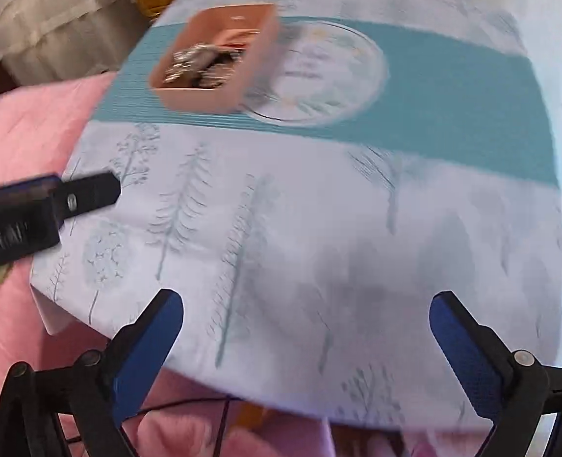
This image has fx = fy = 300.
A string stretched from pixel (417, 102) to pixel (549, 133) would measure nineteen centimetres.
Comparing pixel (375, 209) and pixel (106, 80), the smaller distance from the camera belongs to pixel (375, 209).
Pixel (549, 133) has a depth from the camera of twenty-five centimetres.
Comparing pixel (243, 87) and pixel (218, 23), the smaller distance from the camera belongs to pixel (243, 87).
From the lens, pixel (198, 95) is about thirty-two centimetres away.
